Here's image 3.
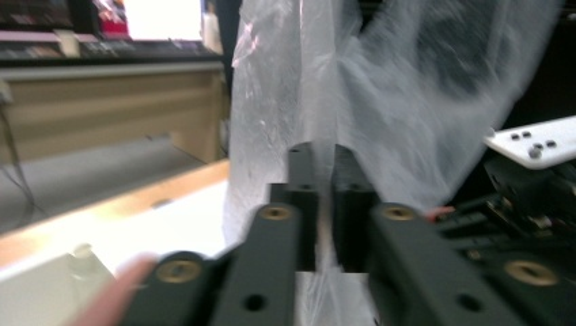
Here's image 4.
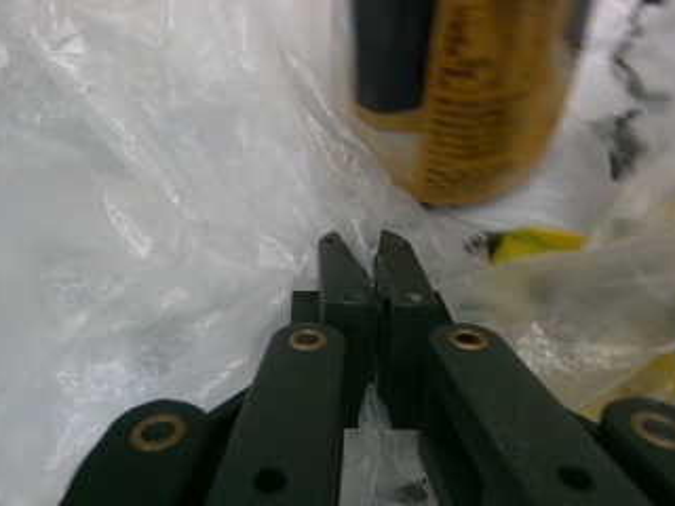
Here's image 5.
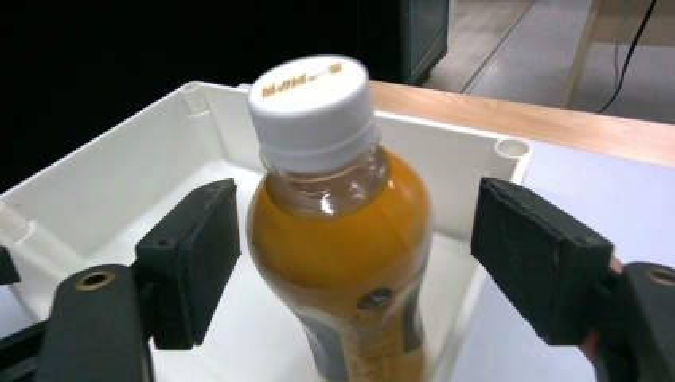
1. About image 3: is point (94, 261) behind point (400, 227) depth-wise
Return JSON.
{"result": true}
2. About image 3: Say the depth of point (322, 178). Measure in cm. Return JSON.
{"result_cm": 9.7}
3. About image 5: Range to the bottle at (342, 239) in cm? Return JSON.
{"result_cm": 7.5}
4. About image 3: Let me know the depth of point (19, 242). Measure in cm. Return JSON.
{"result_cm": 39.3}
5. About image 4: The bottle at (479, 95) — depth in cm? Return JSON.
{"result_cm": 9.6}
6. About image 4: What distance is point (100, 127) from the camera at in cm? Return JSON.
{"result_cm": 13.0}
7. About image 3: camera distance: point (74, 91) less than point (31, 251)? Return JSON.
{"result": false}
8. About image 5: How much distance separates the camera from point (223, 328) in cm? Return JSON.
{"result_cm": 22.1}
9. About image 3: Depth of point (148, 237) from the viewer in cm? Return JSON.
{"result_cm": 40.0}
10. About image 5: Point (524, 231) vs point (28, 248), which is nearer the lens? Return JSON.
{"result": "point (524, 231)"}
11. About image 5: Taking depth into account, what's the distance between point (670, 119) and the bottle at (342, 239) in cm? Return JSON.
{"result_cm": 178.3}
